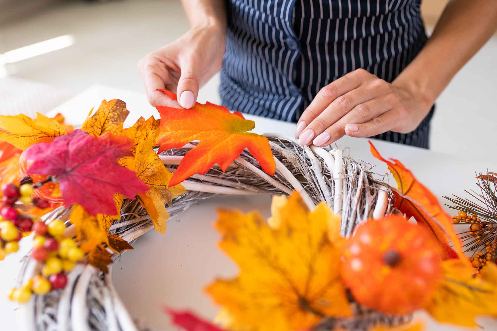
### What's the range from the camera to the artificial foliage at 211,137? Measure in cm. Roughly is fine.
58 centimetres

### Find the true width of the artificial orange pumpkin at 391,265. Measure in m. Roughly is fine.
0.07 metres

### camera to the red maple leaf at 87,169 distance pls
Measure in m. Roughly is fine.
0.47 metres

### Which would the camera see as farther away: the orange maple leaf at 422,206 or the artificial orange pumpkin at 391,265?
The orange maple leaf

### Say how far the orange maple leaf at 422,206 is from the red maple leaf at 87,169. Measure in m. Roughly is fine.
0.28 metres

